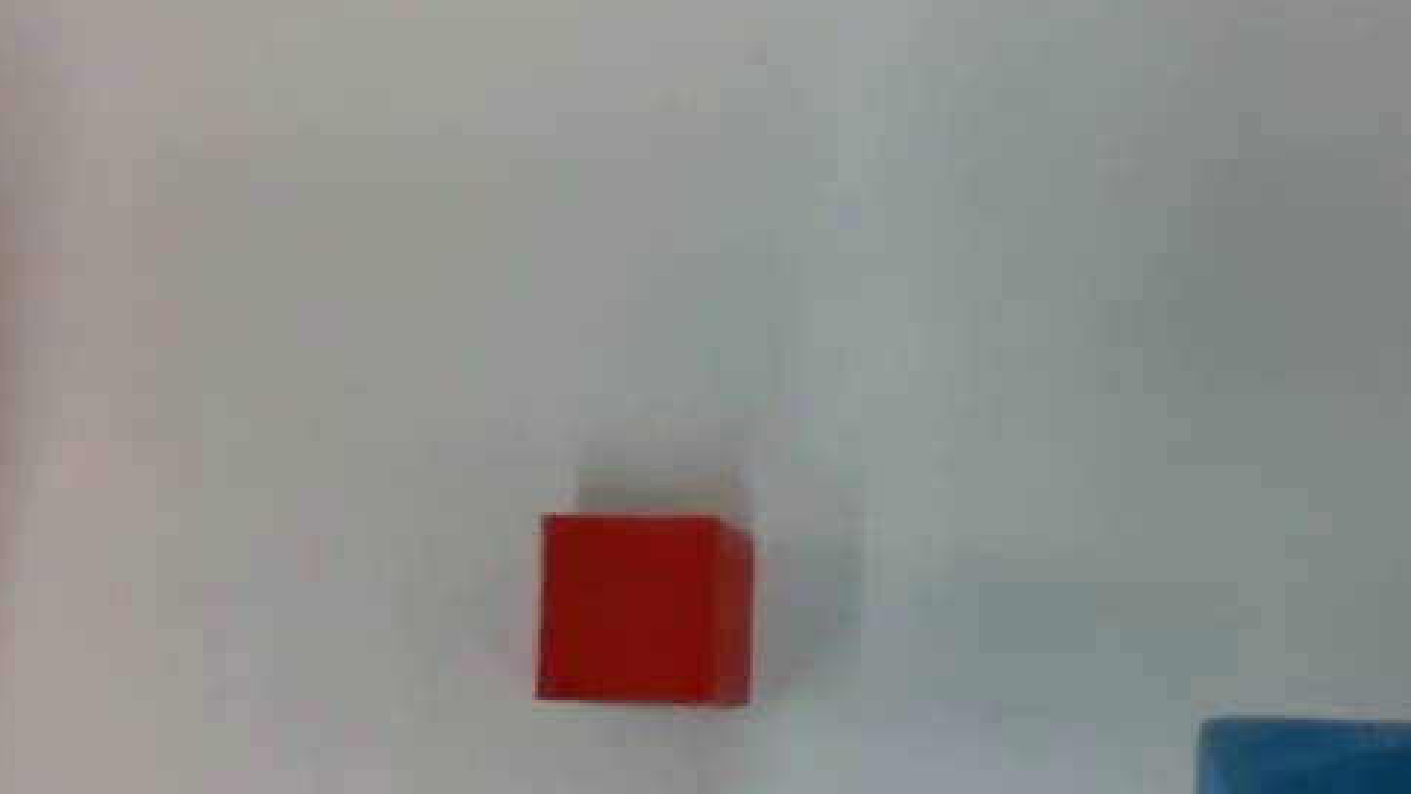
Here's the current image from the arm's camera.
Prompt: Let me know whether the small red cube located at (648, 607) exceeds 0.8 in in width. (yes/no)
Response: Yes

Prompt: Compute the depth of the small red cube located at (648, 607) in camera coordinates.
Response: 11.6 in

